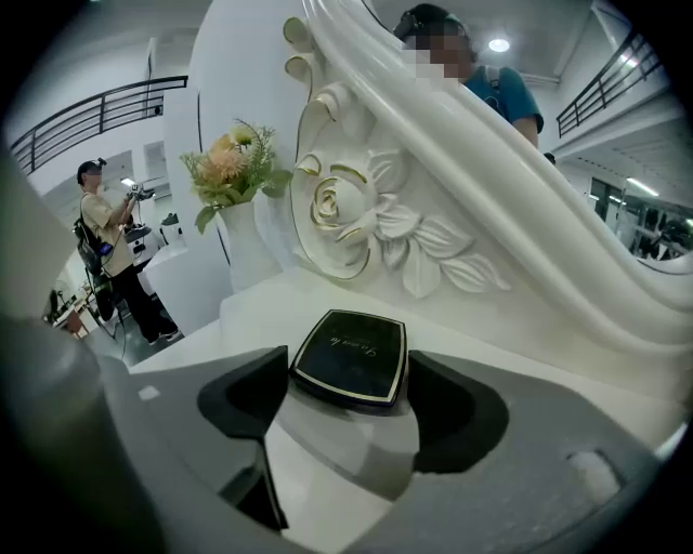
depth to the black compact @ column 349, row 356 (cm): 9
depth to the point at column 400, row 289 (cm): 14
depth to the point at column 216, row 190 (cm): 17
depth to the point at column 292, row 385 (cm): 11
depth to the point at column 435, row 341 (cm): 12
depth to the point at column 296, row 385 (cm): 11
